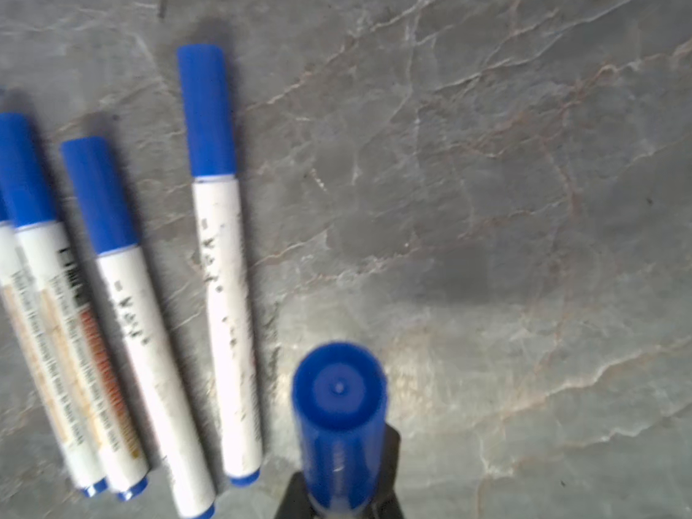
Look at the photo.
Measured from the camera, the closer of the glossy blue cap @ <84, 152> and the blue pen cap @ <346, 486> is the blue pen cap.
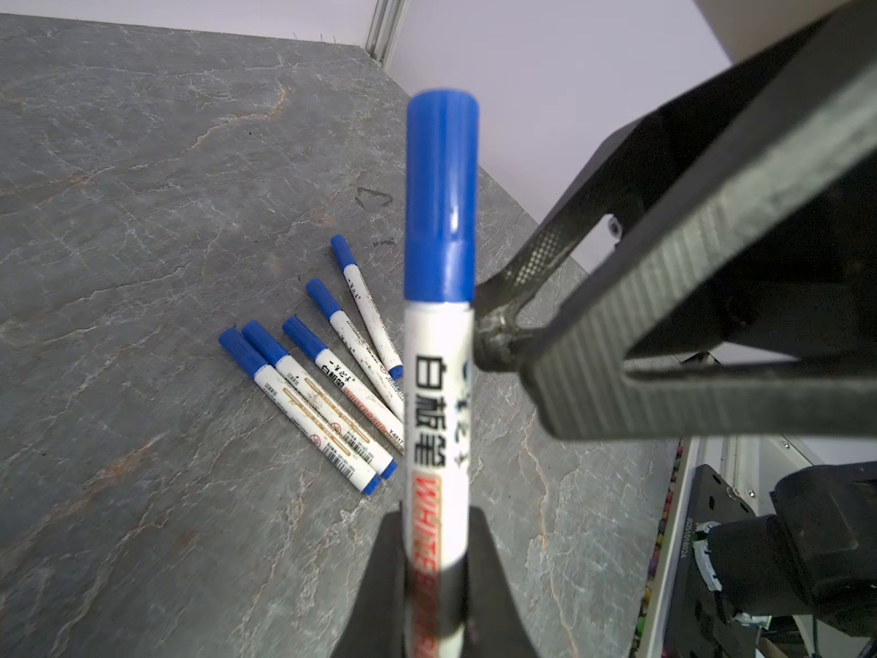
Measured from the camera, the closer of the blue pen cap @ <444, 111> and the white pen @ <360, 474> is the blue pen cap.
